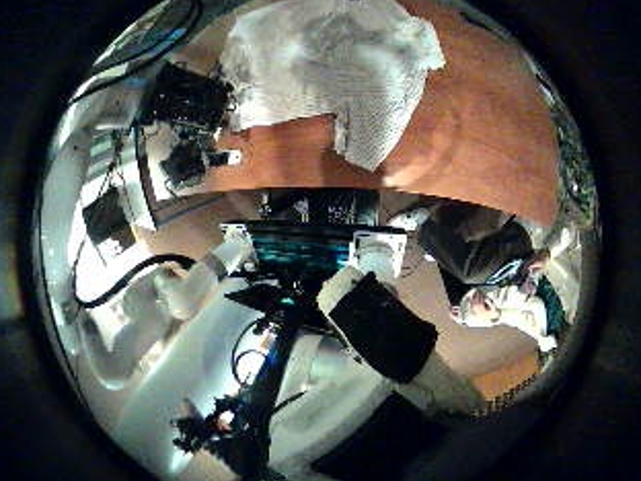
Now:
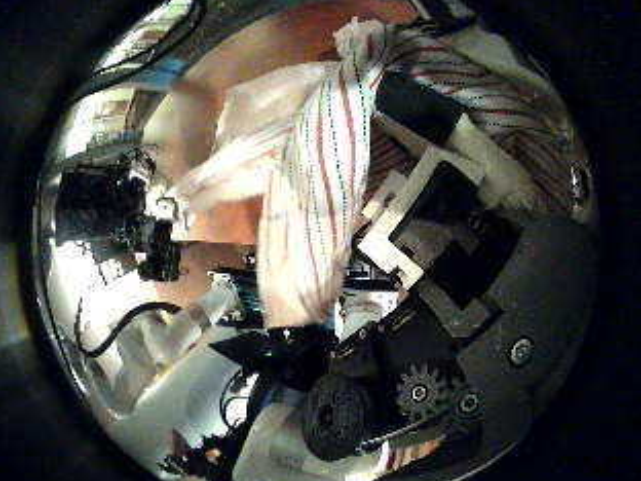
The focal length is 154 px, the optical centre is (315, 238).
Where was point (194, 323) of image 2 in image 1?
[211, 273]
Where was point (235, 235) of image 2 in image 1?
[257, 179]
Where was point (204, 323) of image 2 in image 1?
[220, 274]
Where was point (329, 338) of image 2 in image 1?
hidden
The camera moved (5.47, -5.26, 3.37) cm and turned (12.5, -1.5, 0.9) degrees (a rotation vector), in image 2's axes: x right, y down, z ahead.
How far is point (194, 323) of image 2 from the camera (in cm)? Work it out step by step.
Match in image 1: (211, 273)
Lens distortion: too large to triangulate
Depth ≈ 32.8 cm
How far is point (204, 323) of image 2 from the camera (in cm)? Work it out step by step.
Match in image 1: (220, 274)
Lens distortion: too large to triangulate
Depth ≈ 35.3 cm
